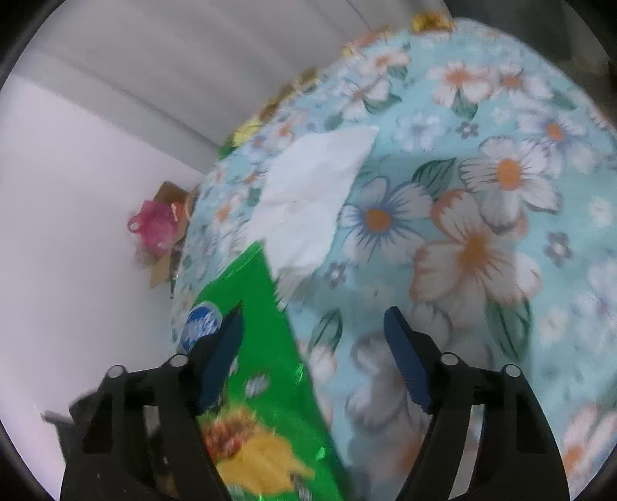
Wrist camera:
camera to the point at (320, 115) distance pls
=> 22.6 cm
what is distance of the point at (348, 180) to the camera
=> 16.8 cm
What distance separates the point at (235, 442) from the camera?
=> 13.4 cm
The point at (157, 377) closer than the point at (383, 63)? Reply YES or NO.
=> YES
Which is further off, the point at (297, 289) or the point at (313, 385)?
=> The point at (297, 289)
